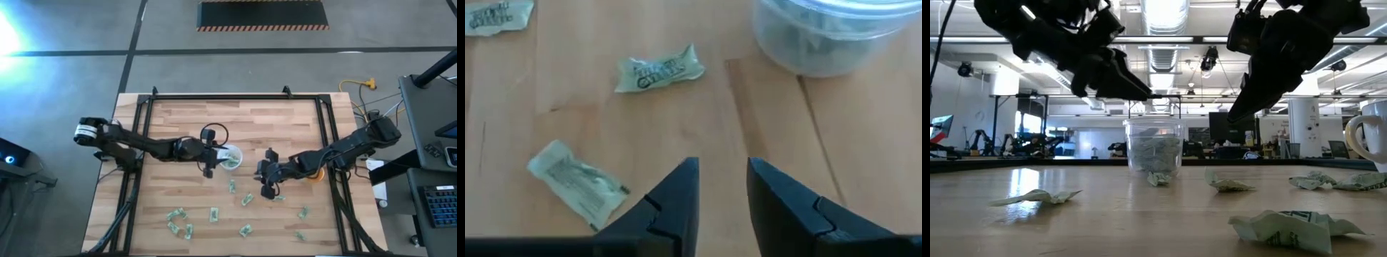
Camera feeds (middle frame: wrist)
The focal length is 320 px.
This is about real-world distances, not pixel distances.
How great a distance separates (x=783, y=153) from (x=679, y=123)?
66 millimetres

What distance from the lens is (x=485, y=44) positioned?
0.235 metres

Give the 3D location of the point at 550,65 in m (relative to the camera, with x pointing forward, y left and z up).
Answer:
(0.224, 0.101, 0.045)

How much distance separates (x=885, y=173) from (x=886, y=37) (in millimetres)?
76

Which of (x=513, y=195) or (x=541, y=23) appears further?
(x=541, y=23)

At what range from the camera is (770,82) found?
8.05 inches

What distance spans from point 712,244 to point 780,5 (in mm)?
127

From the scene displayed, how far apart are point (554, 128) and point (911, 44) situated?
0.241 meters

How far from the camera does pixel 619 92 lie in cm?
21.1

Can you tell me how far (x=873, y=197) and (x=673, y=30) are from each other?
0.544 feet

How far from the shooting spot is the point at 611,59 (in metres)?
0.221

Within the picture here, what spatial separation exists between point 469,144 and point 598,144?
0.086 metres

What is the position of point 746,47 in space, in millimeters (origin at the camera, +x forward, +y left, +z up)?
(216, -36, 55)

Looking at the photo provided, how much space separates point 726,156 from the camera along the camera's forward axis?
0.189 metres

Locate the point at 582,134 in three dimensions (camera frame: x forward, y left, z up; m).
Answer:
(0.202, 0.070, -0.004)

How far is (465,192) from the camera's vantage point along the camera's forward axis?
194mm

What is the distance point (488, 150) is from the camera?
20.4cm

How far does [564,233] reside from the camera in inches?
7.11

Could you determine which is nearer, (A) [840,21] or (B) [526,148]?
(A) [840,21]

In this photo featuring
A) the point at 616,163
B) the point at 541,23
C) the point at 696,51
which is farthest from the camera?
the point at 541,23

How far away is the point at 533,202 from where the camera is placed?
18.9 centimetres

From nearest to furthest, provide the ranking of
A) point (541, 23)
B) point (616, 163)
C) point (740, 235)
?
point (740, 235) → point (616, 163) → point (541, 23)
